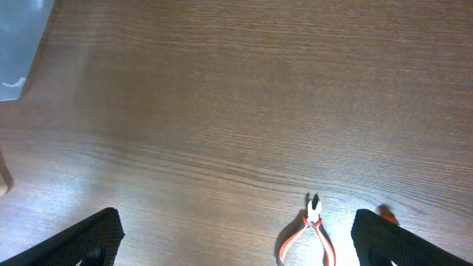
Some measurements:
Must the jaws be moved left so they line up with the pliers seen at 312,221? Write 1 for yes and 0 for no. 0
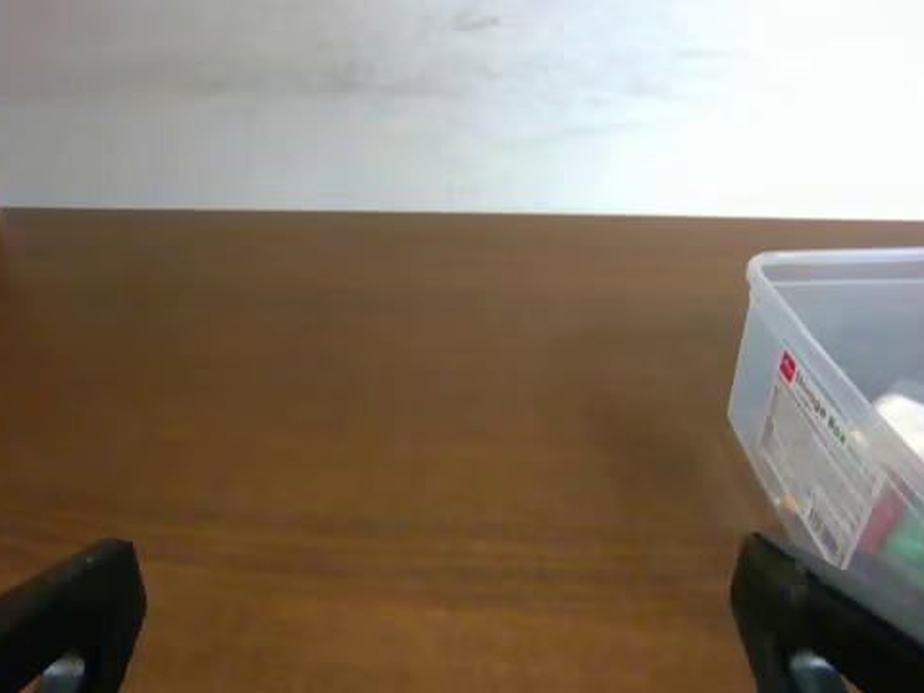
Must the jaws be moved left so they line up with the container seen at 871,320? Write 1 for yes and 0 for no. 0
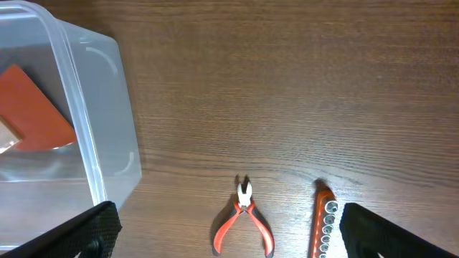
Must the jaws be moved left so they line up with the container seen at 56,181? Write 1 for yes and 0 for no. 1
